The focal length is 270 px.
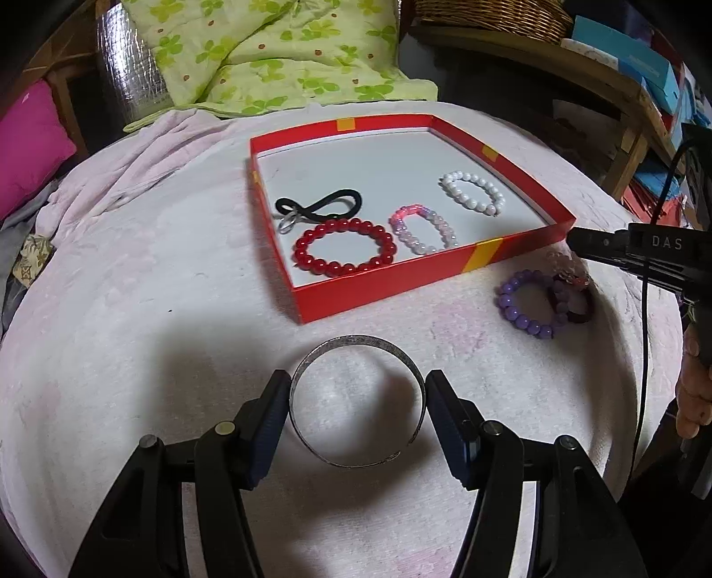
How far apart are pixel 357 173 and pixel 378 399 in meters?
0.215

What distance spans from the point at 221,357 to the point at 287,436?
0.064m

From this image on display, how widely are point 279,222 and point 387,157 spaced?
15.6cm

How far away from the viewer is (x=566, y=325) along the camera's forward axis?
156 millimetres

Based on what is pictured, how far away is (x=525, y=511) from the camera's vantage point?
0.315 ft

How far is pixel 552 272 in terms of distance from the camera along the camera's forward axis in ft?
0.605

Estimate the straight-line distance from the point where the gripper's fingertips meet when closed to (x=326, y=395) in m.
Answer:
0.021

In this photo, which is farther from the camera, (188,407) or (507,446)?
(188,407)

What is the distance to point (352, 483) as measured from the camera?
0.369ft

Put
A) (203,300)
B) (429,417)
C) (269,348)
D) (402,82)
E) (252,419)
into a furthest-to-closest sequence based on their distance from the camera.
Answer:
(402,82)
(203,300)
(269,348)
(429,417)
(252,419)

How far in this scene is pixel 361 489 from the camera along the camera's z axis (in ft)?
0.363

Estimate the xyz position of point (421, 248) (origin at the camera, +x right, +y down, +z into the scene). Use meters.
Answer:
(0.046, -0.040, 0.185)

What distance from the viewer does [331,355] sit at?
150 mm

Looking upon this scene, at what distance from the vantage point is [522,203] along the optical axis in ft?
0.785

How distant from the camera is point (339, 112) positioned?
1.408ft

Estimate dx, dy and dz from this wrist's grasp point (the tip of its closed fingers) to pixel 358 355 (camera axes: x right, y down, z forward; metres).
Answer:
(0.002, -0.007, 0.020)

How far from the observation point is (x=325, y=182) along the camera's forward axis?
242mm

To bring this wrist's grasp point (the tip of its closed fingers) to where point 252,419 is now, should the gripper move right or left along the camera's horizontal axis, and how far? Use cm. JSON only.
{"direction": "left", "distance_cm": 3.6}

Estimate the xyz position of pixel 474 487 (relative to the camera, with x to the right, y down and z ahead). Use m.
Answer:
(0.036, 0.055, 0.063)

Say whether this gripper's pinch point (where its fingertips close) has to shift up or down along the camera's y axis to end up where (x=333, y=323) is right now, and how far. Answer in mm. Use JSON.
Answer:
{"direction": "up", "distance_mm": 24}

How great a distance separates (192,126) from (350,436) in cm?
55.3

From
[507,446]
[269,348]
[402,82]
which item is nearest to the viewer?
[507,446]

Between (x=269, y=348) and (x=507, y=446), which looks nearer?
(x=507, y=446)

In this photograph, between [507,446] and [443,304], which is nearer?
[507,446]

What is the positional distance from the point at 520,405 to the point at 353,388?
98 millimetres

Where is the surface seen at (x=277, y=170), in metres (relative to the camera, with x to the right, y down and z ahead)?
(-0.085, -0.146, 0.262)

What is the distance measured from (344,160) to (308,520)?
31.4 centimetres
